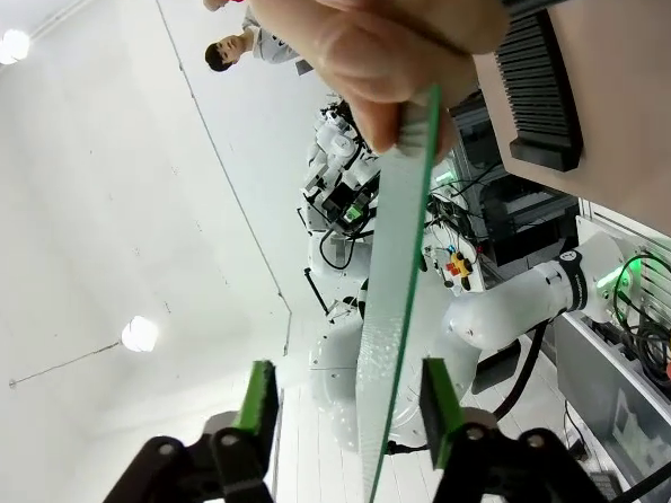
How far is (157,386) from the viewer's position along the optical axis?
480.9 cm

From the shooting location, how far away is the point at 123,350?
538.7 centimetres

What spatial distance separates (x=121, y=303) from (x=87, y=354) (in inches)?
39.55

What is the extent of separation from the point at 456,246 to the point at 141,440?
394.6 cm

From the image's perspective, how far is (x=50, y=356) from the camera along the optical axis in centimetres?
433.5

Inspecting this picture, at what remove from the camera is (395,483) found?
8.315ft

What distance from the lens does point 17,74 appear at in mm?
3780

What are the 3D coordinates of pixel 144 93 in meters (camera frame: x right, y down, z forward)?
(-2.259, -1.899, 4.220)

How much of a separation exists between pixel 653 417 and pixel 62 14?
6.052 m

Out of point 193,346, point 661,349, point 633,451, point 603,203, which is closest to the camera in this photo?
point 603,203

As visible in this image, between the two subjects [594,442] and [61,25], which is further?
[61,25]

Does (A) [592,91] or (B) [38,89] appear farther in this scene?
(B) [38,89]

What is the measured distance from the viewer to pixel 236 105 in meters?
4.459

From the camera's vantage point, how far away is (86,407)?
4514 millimetres

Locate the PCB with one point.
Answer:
(397, 278)

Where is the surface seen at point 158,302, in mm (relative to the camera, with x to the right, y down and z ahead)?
(-2423, 689, 5169)

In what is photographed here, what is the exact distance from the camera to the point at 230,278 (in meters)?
5.206

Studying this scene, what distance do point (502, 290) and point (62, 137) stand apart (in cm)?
534.4
